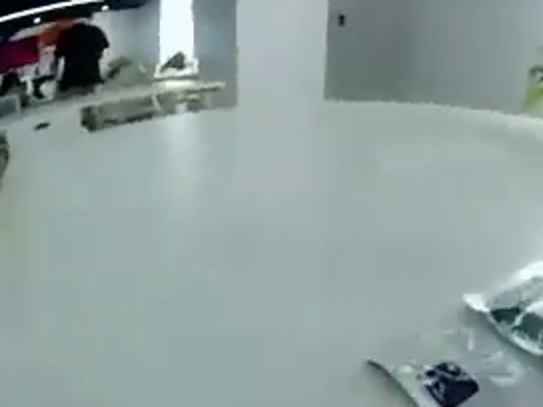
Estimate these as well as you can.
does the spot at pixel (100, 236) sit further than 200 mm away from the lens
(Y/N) Y
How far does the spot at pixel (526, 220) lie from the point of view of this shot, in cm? 35.7
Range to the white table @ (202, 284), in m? 0.248
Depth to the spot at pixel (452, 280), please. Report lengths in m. 0.247
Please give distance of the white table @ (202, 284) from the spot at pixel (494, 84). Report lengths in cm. 265.8
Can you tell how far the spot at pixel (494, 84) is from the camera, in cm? 233.8
